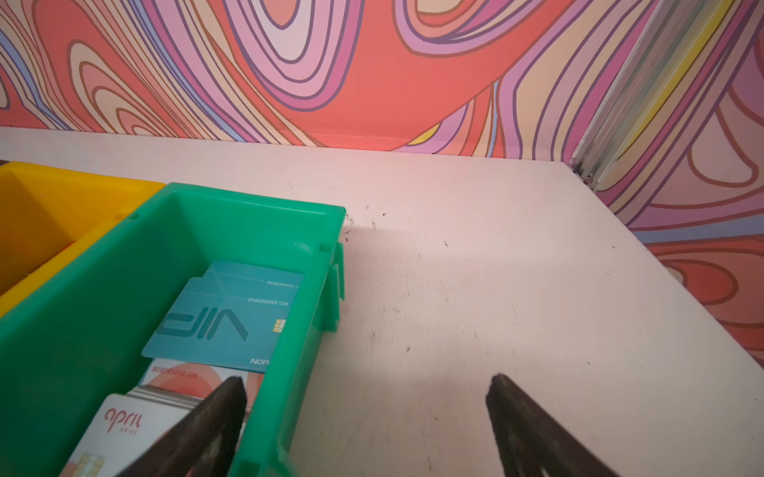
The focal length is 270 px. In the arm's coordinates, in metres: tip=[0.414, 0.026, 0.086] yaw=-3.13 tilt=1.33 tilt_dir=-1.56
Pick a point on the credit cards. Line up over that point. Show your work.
Credit cards: at (223, 322)
Where the gripper would land: (361, 450)
Gap right in the image ≈ -0.089 m
Gap up in the image ≈ 0.057 m
Image right, in the arm's axes = (cos(yaw), sin(yaw)) = (cos(-3.13), sin(-3.13)) = (-1.000, -0.012)
Image up, in the arm's axes = (-sin(yaw), cos(yaw)) = (0.012, -1.000)
Move = gap right · image right + gap up · image up = -0.089 · (-1.000, -0.012) + 0.057 · (0.012, -1.000) = (0.090, -0.056) m
Target = tip + move = (0.414, 0.026) + (0.090, -0.056) = (0.504, -0.030) m
Distance to move = √(0.090² + (-0.056)²) = 0.106 m
Lined up already (within 0.02 m)? 0.106 ≥ 0.02, so no
